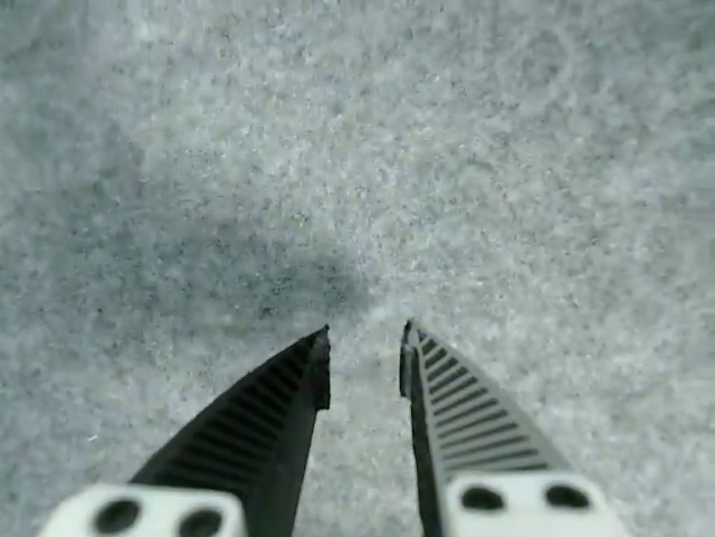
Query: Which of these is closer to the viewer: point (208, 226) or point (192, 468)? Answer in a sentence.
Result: It's point (192, 468).
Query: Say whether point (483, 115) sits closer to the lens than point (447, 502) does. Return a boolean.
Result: false
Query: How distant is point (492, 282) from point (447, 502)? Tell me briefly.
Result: Roughly 77 mm in a straight line.
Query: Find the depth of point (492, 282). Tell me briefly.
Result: Close to 140 mm.
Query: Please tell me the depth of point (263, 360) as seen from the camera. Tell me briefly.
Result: Looks like 152 mm.
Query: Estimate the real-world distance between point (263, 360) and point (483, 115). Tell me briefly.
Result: ~94 mm
